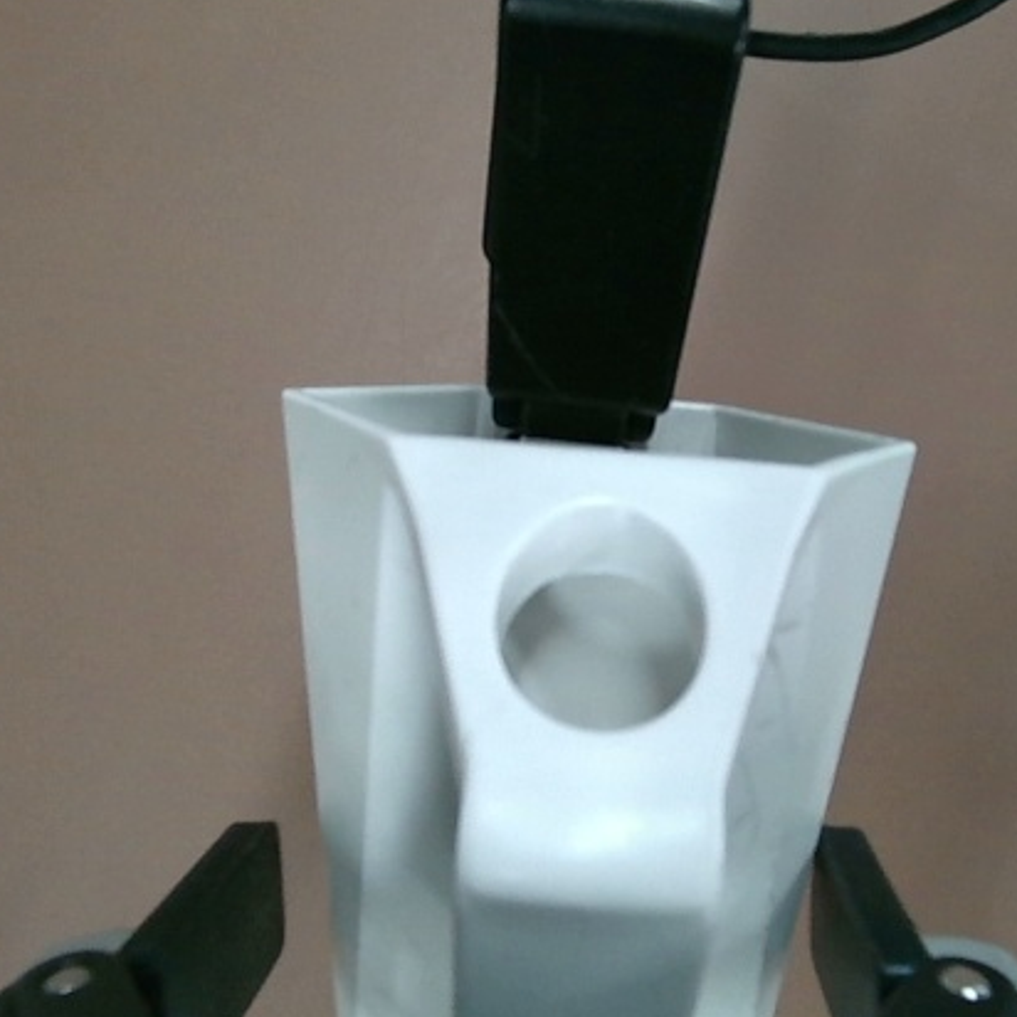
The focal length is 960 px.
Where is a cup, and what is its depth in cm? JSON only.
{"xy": [583, 766], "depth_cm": 10.7}
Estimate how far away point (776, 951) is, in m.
0.15
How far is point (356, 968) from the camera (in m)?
0.15
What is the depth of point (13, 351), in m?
0.53
